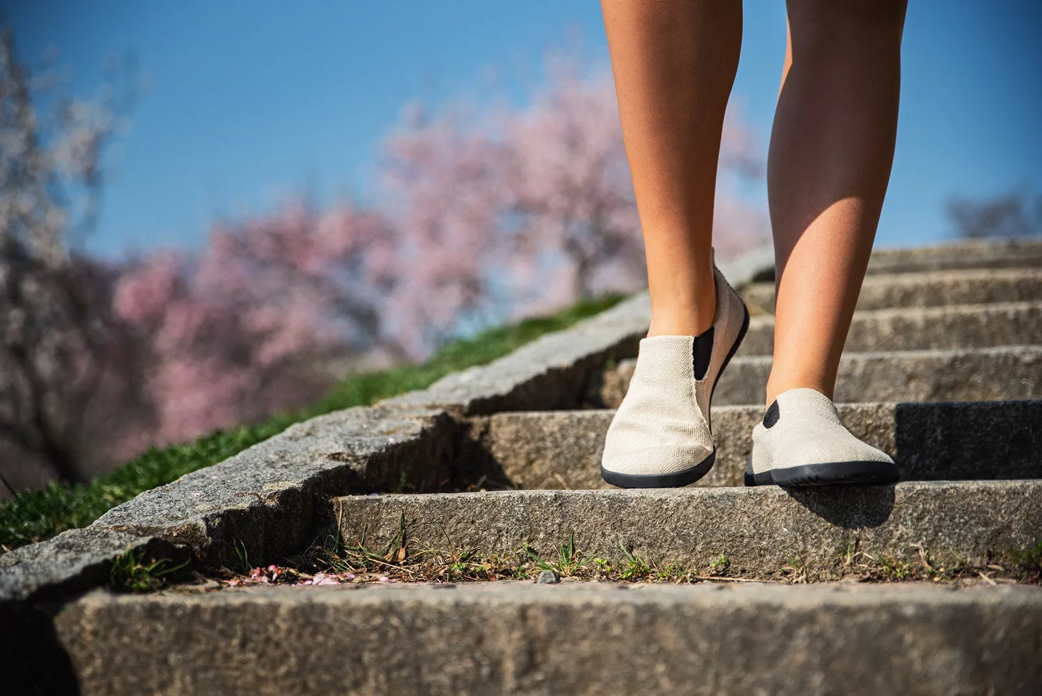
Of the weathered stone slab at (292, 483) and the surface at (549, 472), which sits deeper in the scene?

the surface at (549, 472)

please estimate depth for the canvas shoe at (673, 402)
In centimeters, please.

about 91.9 centimeters

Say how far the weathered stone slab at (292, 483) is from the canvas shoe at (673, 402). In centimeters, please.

about 30.3 centimeters

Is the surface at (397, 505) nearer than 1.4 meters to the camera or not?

yes

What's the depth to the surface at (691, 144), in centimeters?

about 90.6 centimeters

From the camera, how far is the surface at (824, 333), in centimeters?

about 90.4 centimeters

